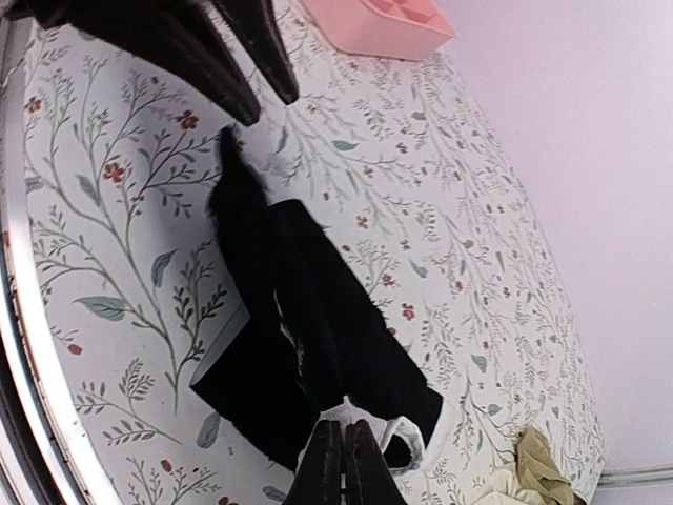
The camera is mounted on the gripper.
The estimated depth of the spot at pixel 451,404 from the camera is 0.318 m.
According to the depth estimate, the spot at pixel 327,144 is 0.339 m from the camera.
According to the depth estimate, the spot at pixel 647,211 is 0.440 m from the camera.
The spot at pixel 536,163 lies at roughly 0.576 m from the camera.
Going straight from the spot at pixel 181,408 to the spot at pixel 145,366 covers 0.034 m.
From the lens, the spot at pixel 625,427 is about 0.504 m away.
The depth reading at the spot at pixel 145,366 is 0.186 m.
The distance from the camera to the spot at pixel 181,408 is 0.190 m.
